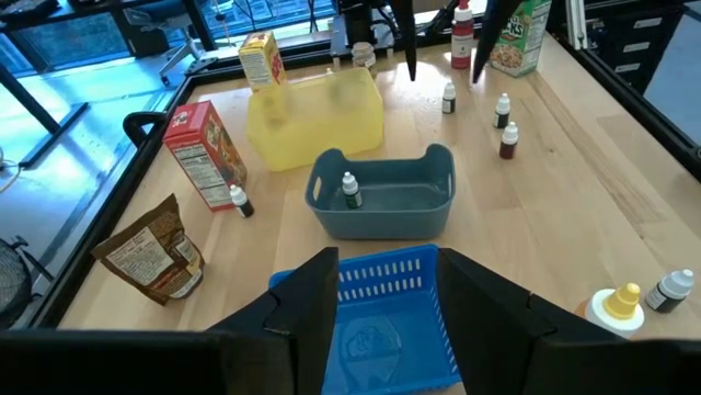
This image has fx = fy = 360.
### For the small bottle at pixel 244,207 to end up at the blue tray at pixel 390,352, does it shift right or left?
right

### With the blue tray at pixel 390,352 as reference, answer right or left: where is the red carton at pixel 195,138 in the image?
left

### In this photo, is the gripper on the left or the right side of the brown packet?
right

